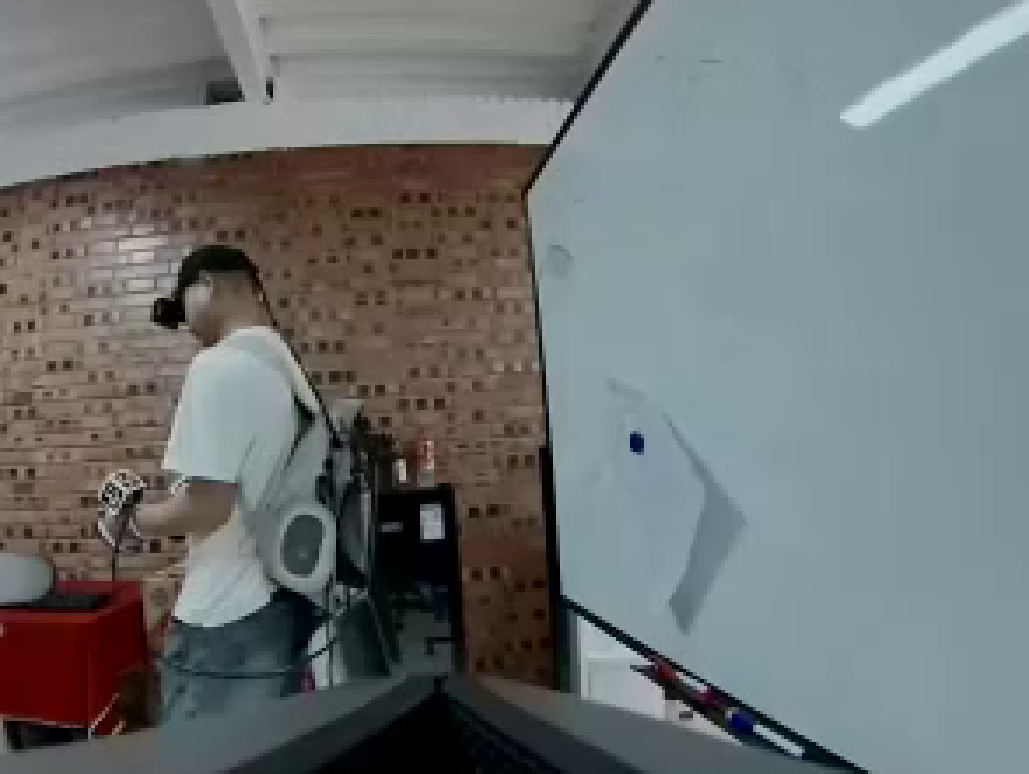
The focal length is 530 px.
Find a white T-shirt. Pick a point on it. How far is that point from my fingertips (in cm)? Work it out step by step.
Where the fingertips would meet: at (408, 675), depth: about 10.7 cm
White T-shirt: at (236, 425), depth: about 94.2 cm
Ahead = object depth - fingertip depth = 94.2 - 10.7 = 83.5 cm
Right of the fingertips: about -37.2 cm
Down from the fingertips: about -5.5 cm
Distance = sqrt(ahead^2 + right^2 + down^2) = sqrt(83.5^2 + (-37.2)^2 + (-5.5)^2) = 91.6 cm
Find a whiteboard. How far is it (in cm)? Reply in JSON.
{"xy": [848, 387], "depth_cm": 37.6}
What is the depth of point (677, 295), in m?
0.603
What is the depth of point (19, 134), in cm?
161.6
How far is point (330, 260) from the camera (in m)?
1.799
